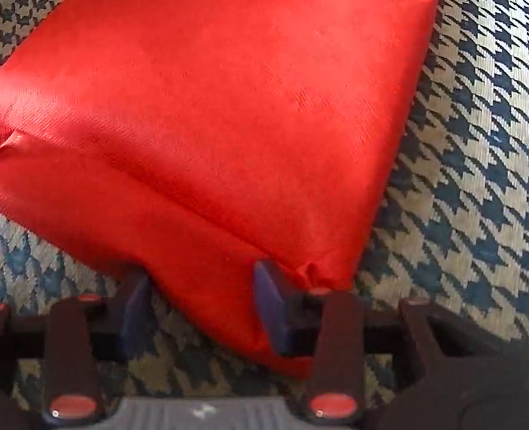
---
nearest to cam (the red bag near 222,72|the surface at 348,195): The surface at 348,195
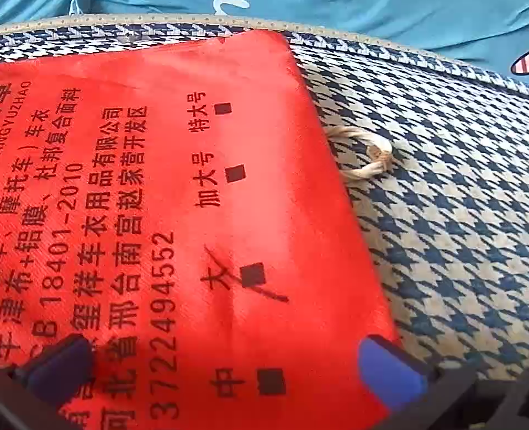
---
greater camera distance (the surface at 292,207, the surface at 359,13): The surface at 359,13
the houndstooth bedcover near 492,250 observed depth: 0.23 metres
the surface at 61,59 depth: 0.29 metres
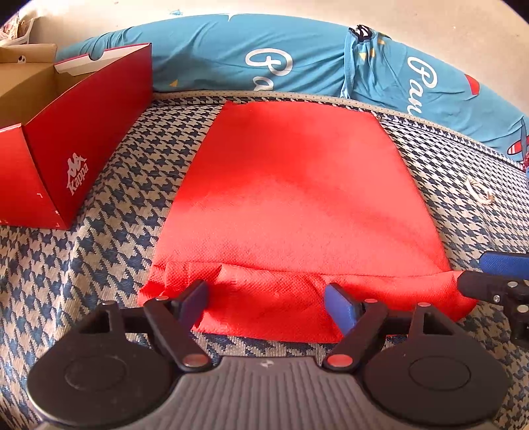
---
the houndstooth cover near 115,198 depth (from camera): 0.21 metres
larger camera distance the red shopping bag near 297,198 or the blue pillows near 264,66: The blue pillows
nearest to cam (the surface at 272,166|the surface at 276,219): The surface at 276,219
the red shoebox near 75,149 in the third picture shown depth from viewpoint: 0.18 metres
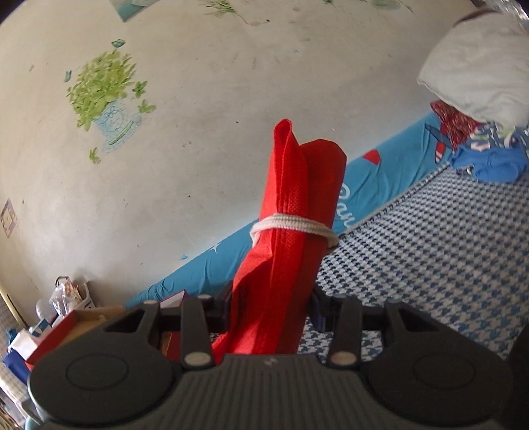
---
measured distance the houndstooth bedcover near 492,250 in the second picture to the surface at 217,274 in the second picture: 0.17 metres
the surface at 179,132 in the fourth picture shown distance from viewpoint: 0.73 metres
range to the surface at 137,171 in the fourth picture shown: 0.74 metres
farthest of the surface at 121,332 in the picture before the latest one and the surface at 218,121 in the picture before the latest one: The surface at 218,121 in the picture before the latest one
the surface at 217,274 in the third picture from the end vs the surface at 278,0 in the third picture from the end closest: The surface at 217,274 in the third picture from the end
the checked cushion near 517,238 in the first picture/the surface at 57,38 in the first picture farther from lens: The surface at 57,38 in the first picture
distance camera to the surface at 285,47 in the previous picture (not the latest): 0.35 metres
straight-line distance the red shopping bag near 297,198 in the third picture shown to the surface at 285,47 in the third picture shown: 0.33 metres
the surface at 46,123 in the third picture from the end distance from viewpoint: 0.24 metres
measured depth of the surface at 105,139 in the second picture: 0.23 metres
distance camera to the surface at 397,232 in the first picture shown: 0.18 metres
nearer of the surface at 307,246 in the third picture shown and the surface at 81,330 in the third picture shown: The surface at 81,330 in the third picture shown
